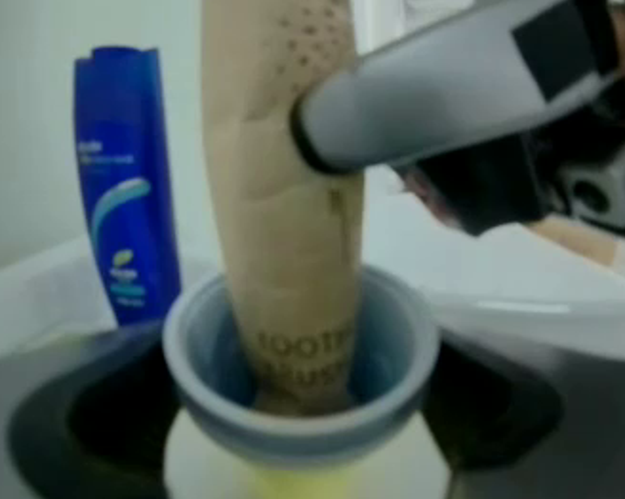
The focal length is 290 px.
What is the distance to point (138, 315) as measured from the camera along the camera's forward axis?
17.1 centimetres

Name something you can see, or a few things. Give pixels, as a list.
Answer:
- cup (298, 435)

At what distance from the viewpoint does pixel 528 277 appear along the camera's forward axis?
73.3cm

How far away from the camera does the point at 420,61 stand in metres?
0.070

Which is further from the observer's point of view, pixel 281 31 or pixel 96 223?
pixel 96 223

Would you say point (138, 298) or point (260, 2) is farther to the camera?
point (138, 298)

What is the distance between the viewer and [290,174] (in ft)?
0.294

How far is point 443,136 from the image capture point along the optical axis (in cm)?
7.7

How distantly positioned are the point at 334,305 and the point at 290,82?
8.1 cm

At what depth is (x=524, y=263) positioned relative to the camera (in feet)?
2.573

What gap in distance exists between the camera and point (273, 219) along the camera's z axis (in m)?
0.094

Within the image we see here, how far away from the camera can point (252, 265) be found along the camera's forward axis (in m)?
0.100

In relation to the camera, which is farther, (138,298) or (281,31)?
(138,298)

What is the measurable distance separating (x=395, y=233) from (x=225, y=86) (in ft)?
3.371

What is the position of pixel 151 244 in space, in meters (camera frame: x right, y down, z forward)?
(-0.093, 0.000, 0.153)

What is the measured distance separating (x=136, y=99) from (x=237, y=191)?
8.6 centimetres

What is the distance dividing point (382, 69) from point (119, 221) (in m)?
0.151

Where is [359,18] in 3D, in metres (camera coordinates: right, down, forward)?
(0.183, -0.815, 0.804)
